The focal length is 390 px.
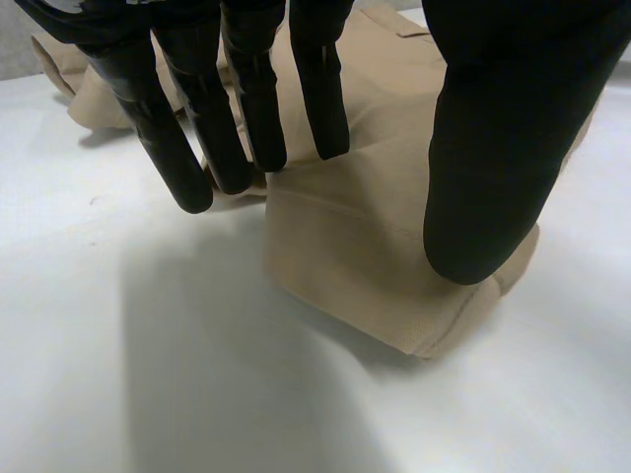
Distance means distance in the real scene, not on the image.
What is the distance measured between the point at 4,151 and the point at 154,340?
1.109 feet

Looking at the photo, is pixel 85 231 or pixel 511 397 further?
pixel 85 231

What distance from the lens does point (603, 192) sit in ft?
1.160

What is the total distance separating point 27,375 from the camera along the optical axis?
0.829ft

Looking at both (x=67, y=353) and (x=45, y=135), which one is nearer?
(x=67, y=353)

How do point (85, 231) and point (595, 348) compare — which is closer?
point (595, 348)

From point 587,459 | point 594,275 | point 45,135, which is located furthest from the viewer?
point 45,135

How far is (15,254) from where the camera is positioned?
32.6cm

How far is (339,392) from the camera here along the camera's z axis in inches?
9.33

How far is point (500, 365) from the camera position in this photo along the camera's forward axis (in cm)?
24.1

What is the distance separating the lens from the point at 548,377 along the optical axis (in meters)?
0.236

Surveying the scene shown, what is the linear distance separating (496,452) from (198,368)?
183 millimetres

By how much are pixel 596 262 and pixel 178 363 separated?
1.046 ft

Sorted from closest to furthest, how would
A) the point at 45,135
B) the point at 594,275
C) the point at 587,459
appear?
the point at 587,459, the point at 594,275, the point at 45,135

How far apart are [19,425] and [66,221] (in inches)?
7.30

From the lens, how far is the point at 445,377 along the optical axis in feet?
0.776

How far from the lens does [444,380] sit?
23.6 centimetres

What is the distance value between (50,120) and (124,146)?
0.132 m

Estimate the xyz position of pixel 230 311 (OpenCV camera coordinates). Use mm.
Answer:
(-63, 53, 282)

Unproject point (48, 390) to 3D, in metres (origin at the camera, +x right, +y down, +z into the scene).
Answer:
(-0.171, 0.097, 0.245)

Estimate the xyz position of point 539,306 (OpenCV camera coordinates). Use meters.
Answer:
(0.157, 0.047, 0.270)

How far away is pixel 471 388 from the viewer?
9.12 inches

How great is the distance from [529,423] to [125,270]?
30.1cm
